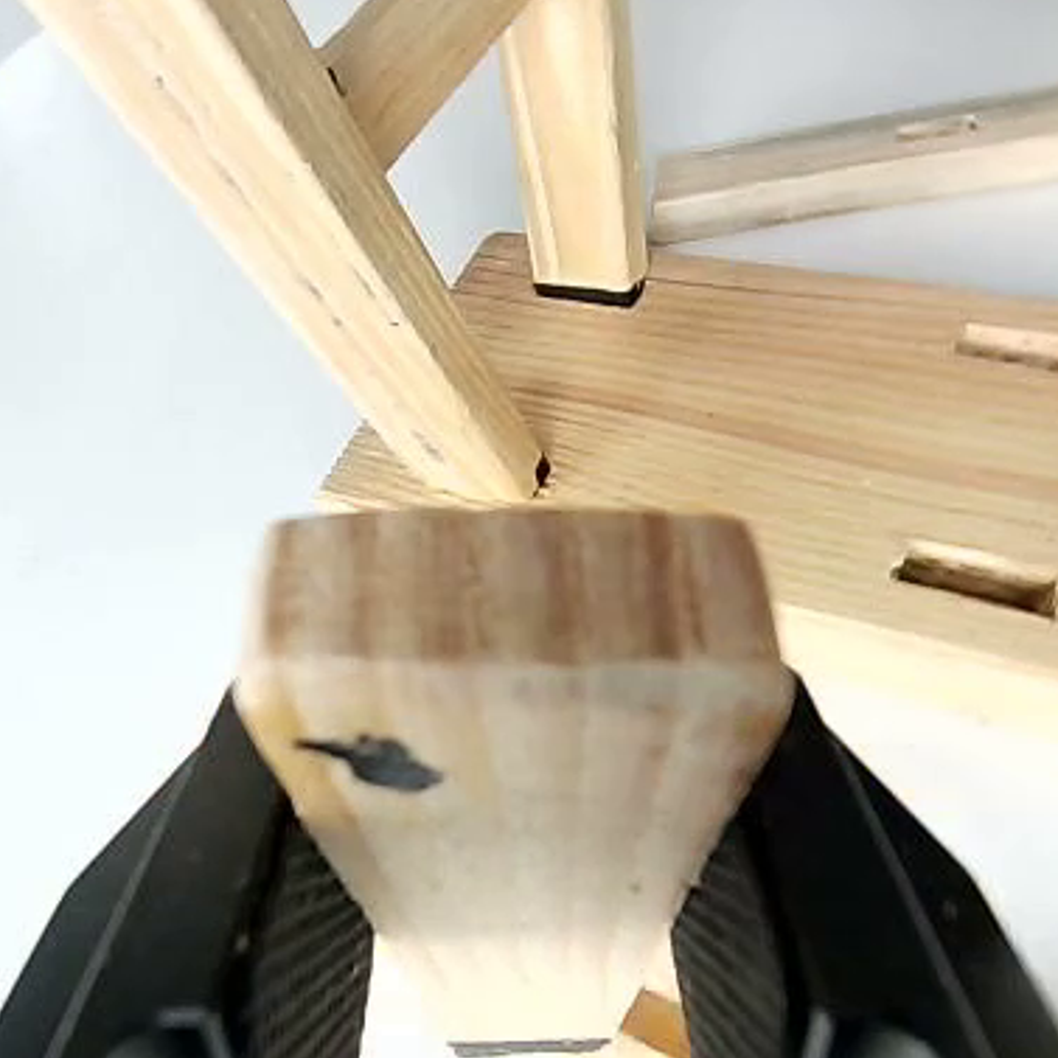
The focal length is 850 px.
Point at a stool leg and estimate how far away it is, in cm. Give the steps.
Position in the image: (568, 63)
Endpoints: (503, 75), (629, 65)
Size in pixels = sqrt((629 - 503)**2 + (75 - 65)**2) = 126 px
Physical size ~ 3.4 cm
Distance from the camera = focal length * physical size / size in pixels = 850 * 3.4 / 126 = 22.9 cm
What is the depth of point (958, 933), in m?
0.057
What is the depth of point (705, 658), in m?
0.054
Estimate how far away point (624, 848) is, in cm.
6.7
